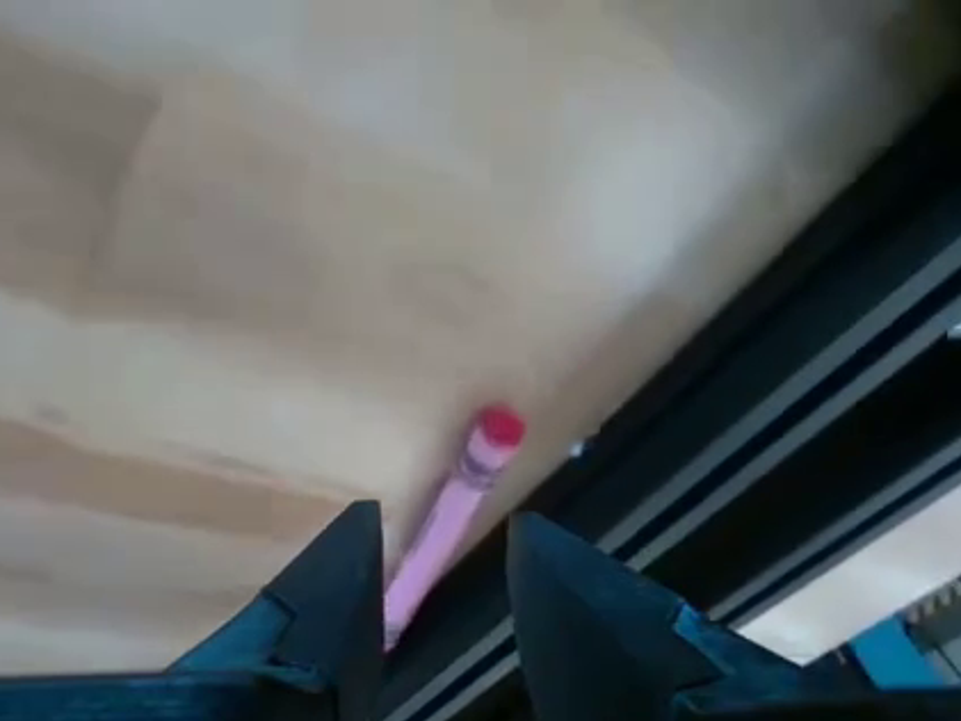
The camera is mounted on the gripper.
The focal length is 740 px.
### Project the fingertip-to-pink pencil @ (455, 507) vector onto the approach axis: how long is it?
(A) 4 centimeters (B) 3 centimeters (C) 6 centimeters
(A) 4 centimeters

